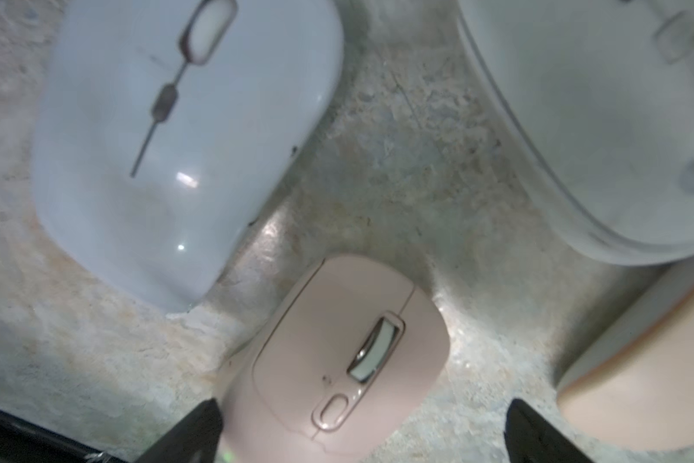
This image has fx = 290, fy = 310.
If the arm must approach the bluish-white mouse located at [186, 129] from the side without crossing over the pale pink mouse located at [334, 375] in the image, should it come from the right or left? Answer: left
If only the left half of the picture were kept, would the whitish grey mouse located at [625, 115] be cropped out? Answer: yes
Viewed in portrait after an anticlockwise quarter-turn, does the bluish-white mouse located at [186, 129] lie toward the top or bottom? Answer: bottom
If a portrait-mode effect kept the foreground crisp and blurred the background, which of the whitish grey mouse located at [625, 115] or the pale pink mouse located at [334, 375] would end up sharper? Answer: the whitish grey mouse
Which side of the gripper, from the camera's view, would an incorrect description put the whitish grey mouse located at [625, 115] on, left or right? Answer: left
